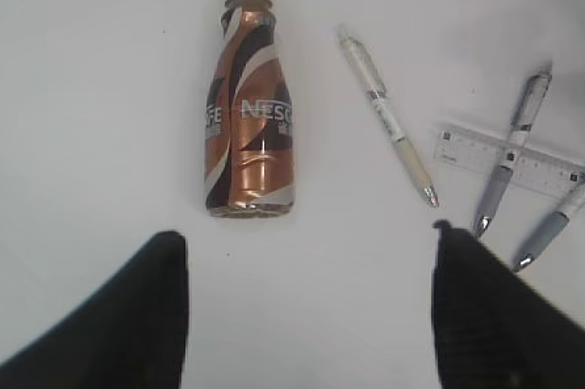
Sideways move to line up with the pen at (356,54), please. Answer: Right: 3.6 cm
what sideways move puts the gripper in line with the ruler at (543,174)? Answer: Right: 17.3 cm
What is the remaining forward travel for the fingers to reach the bottle at (249,101)? Answer: Roughly 27.8 cm
